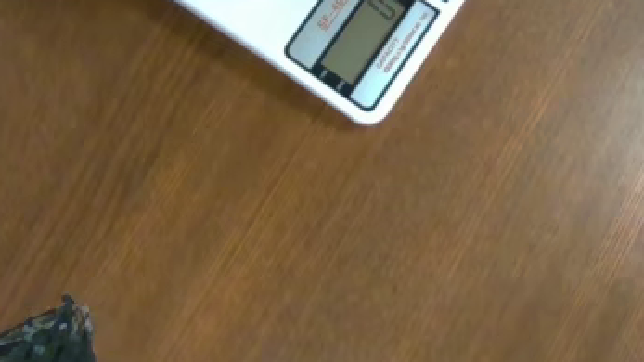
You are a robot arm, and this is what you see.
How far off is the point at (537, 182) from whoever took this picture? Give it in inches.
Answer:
12.4 in, roughly.
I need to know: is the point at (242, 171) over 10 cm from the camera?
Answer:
Yes
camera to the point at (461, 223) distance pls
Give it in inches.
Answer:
12.5 in from the camera.
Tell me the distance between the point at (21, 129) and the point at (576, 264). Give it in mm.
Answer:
About 305 mm, straight-line.
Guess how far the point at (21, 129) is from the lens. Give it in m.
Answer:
It's 0.337 m away.
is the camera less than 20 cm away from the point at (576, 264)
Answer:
No
